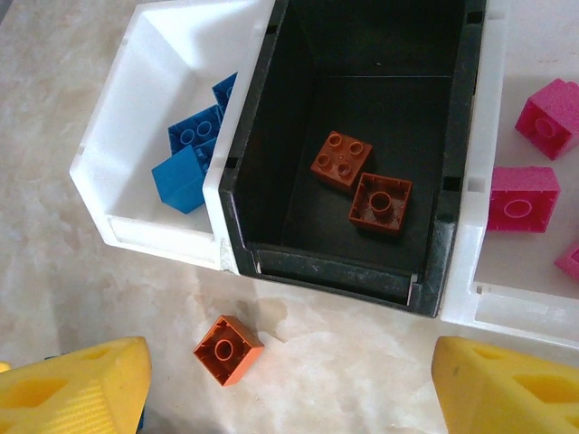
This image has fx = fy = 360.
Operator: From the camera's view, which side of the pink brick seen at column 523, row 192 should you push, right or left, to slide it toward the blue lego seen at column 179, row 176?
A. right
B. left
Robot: A
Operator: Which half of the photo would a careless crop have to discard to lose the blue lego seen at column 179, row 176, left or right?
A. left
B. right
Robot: A
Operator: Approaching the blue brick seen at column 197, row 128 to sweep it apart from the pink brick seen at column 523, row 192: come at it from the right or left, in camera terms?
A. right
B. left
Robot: A
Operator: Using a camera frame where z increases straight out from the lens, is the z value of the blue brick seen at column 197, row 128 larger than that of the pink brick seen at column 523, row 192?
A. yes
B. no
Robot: A
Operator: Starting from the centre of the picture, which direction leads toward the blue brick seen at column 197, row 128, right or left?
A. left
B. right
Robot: A
